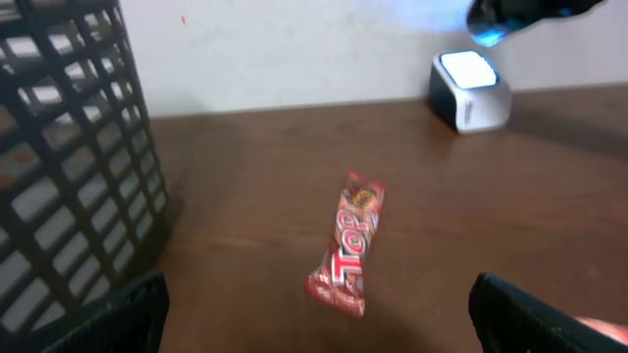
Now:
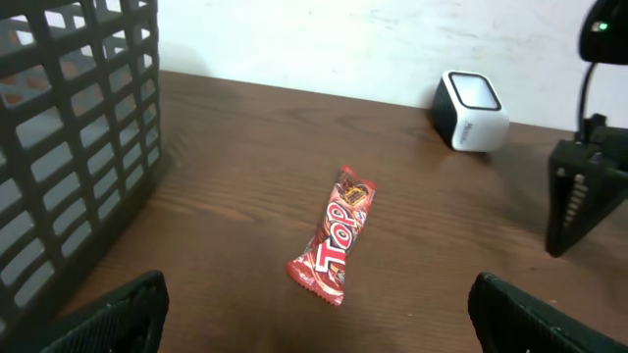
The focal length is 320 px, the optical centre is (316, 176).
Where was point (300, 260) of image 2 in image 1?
[315, 274]
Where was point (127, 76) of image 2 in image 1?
[114, 132]
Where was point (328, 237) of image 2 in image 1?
[340, 246]
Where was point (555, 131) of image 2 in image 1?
[570, 90]
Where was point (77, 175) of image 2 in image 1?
[82, 233]
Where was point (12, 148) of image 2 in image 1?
[11, 224]
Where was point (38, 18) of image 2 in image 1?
[15, 101]
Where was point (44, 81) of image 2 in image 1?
[31, 155]
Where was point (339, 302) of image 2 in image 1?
[361, 311]
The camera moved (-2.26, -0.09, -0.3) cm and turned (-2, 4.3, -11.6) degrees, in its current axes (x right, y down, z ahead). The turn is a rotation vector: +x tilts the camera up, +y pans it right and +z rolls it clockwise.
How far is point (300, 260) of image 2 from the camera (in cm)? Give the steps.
Same point in image 1: (315, 274)
Lens distortion: small
Without the rotation = (315, 274) rotated by (2, -4.3, 11.6) degrees = (273, 258)
Parallax in x = 273 - 300 = -27 px
Pixels from centre = 273 - 316 = -43 px
Depth = (focal length * move right - pixels from centre * move ahead) / parallax = (320 * (-2.26) - (-43) * (-0.3)) / (-27) = (-723.2 - 12.9) / (-27) = -736.1 / (-27) = 27.3 cm
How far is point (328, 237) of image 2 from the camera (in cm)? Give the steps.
Same point in image 1: (340, 246)
Lens distortion: small
Without the rotation = (340, 246) rotated by (2, -4.3, 11.6) degrees = (303, 235)
Parallax in x = 303 - 328 = -25 px
Pixels from centre = 303 - 316 = -13 px
Depth = (focal length * move right - pixels from centre * move ahead) / parallax = (320 * (-2.26) - (-13) * (-0.3)) / (-25) = (-723.2 - 3.9) / (-25) = -727.1 / (-25) = 29.1 cm
